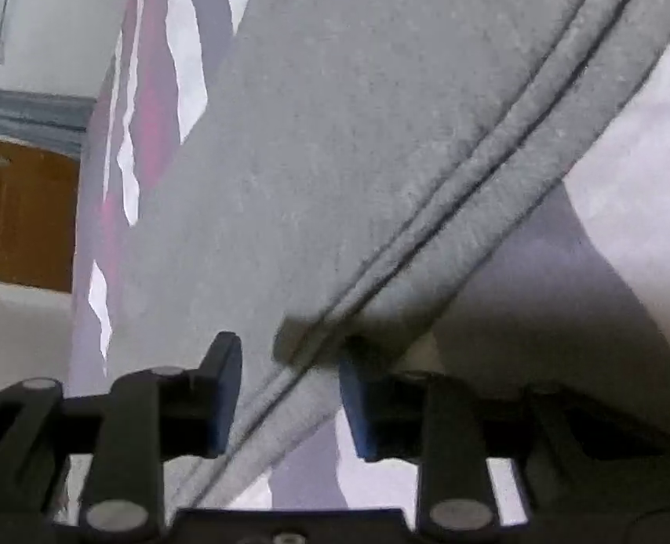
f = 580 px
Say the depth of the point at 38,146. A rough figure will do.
roughly 2168 millimeters
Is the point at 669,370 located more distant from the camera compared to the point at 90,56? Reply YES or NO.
NO
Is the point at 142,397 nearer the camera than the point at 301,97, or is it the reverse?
the point at 142,397
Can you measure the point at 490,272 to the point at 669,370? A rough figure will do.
roughly 42 millimeters
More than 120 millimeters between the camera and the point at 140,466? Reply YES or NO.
NO
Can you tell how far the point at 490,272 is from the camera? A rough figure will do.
roughly 116 millimeters
